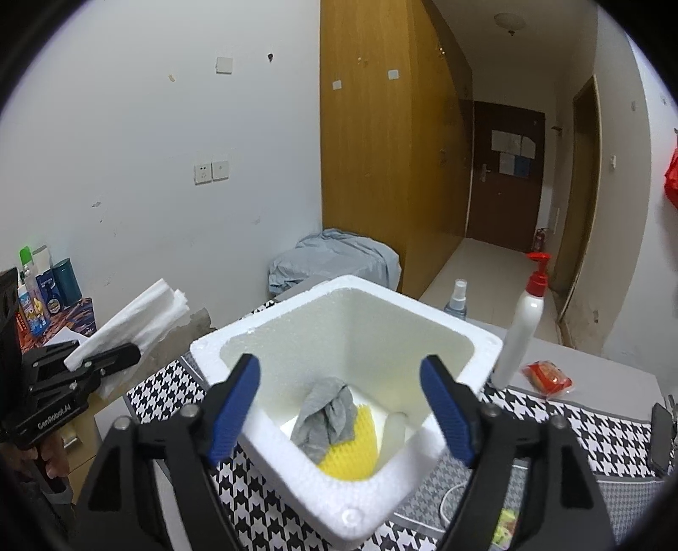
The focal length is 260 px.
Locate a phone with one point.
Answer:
(661, 437)

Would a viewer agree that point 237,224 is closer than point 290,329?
No

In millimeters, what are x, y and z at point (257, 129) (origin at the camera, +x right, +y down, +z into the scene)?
(-404, -778, 1055)

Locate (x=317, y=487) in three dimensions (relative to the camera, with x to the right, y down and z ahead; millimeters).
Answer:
(-10, 86, 88)

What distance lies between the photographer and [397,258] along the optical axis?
1422 millimetres

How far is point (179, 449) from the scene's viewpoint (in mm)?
52

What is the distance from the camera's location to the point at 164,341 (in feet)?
3.130

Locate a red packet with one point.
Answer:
(549,377)

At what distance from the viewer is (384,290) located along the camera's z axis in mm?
248

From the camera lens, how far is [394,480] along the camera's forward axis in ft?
0.296

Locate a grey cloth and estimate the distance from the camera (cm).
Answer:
(329,418), 23.4 cm

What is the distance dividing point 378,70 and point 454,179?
145.6cm

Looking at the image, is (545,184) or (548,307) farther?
(545,184)

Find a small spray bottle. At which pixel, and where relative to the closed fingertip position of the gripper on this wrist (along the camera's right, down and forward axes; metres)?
(457, 303), offset (0.166, -0.015, 0.214)

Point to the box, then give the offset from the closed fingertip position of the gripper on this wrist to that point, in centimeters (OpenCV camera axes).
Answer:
(297,462), offset (-2.1, 4.3, -3.0)

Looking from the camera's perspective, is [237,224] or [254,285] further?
[254,285]

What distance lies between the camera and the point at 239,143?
100.7cm

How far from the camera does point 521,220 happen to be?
9.392 ft

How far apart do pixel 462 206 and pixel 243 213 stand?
274.3cm

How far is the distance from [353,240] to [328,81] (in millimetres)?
1032

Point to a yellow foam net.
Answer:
(356, 449)

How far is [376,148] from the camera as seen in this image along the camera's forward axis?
4.155 ft

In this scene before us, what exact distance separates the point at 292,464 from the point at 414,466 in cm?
5.6
